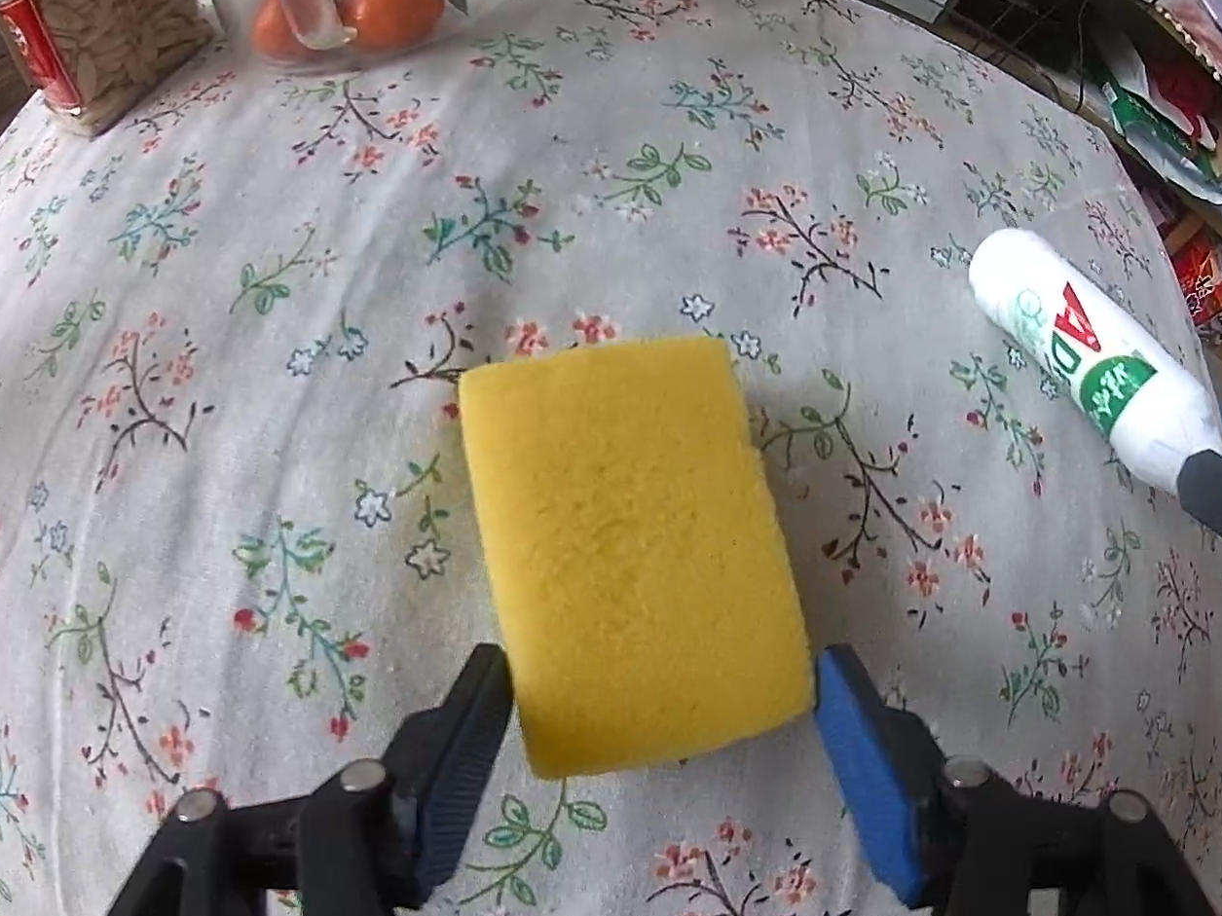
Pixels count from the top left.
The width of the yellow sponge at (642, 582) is 5.7 centimeters.
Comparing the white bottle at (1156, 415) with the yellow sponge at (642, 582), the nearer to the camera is the yellow sponge.
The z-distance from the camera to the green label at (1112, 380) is 14.8 centimeters.
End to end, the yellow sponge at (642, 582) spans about 8.3 centimeters.
